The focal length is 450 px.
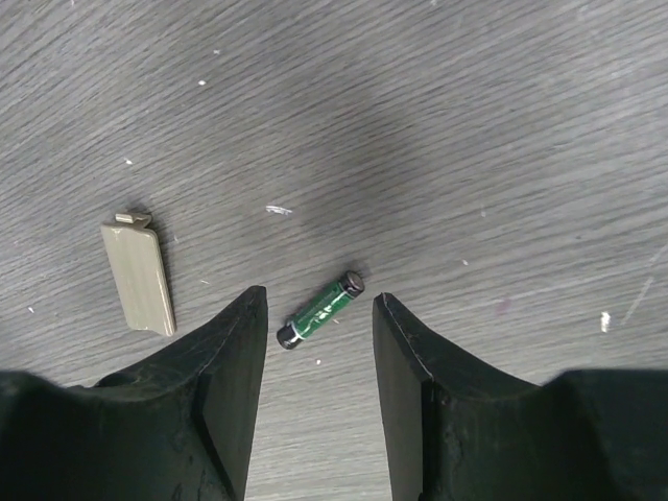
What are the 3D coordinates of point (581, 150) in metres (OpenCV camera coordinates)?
(0.076, -0.031, 0.139)

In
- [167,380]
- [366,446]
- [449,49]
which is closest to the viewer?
[167,380]

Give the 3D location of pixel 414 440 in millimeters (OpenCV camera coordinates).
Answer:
(14, 33, 79)

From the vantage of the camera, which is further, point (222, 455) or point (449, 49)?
point (449, 49)

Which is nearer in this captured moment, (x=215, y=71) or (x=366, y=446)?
(x=215, y=71)

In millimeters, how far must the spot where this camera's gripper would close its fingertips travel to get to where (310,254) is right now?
29

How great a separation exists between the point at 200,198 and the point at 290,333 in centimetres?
6.4

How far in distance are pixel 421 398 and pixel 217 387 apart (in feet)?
0.118

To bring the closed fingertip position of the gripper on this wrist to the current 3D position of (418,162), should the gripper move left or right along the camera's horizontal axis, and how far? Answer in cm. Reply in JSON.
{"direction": "right", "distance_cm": 3.3}

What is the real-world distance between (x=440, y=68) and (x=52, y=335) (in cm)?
21.6

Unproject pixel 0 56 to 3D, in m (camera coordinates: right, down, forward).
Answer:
(-0.124, -0.072, 0.164)

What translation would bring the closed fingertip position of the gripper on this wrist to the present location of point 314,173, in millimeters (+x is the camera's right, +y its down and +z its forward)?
(-2, -44, 10)

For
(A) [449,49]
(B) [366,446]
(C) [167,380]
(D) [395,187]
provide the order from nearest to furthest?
(C) [167,380]
(A) [449,49]
(D) [395,187]
(B) [366,446]

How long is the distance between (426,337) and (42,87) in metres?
0.166

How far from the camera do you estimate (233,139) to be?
160 mm

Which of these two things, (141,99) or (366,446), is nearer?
(141,99)

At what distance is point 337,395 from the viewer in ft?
0.659

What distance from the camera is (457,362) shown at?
0.289ft

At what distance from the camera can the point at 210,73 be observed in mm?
152

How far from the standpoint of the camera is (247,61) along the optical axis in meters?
0.148

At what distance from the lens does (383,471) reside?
21.5 cm

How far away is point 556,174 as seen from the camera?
5.65 inches

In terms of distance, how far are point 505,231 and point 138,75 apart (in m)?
0.139

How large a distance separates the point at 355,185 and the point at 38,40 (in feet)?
0.410

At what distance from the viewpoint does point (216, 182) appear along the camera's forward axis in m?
0.168

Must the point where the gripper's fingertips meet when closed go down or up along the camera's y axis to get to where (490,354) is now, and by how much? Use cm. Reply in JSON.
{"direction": "down", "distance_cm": 2.3}

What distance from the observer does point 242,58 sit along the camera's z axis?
14.8cm
